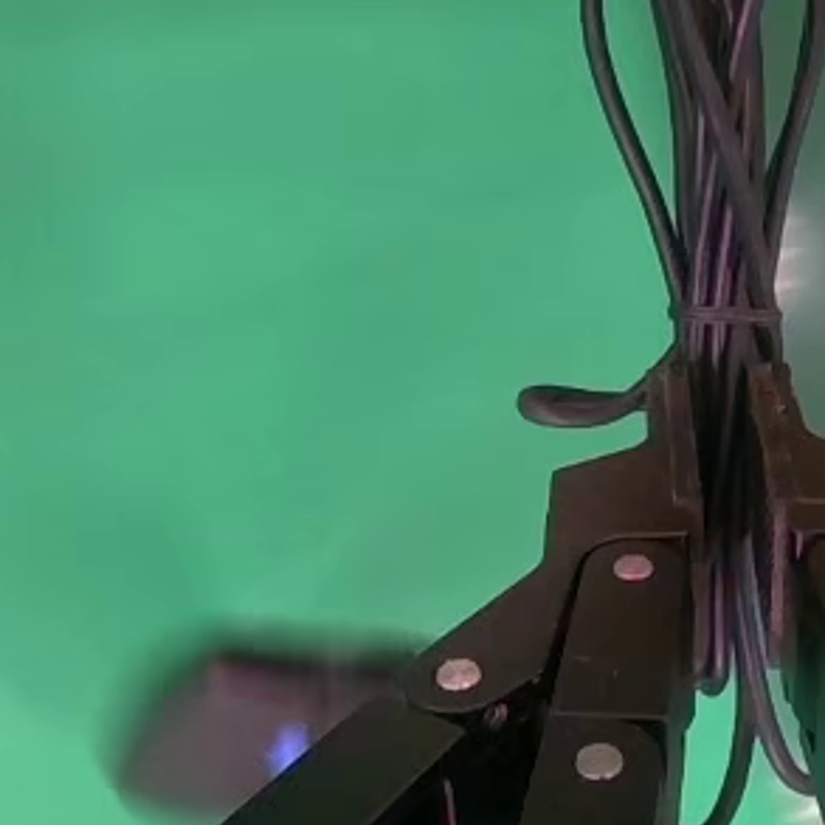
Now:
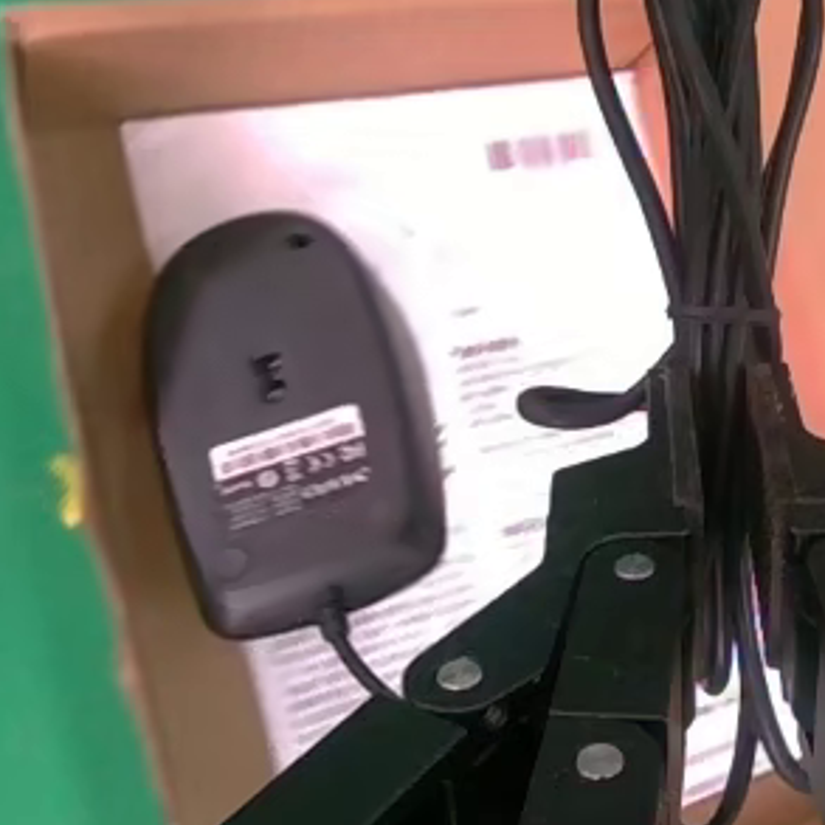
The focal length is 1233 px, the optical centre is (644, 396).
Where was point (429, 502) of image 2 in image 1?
out of view
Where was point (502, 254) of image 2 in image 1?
out of view
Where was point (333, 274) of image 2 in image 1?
out of view
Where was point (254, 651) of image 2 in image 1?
out of view
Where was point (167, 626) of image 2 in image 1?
out of view
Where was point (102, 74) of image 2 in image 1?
out of view
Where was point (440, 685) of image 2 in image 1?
on the gripper
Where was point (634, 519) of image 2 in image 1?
on the gripper
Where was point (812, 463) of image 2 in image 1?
on the gripper
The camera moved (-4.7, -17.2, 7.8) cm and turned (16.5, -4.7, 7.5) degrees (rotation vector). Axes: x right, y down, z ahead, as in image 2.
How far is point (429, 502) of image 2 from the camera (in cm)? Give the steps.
Same point in image 1: out of view, so can't triangulate
Depth by eye ≈ 29.6 cm
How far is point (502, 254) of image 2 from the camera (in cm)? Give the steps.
Same point in image 1: out of view, so can't triangulate
Depth by eye ≈ 33.7 cm
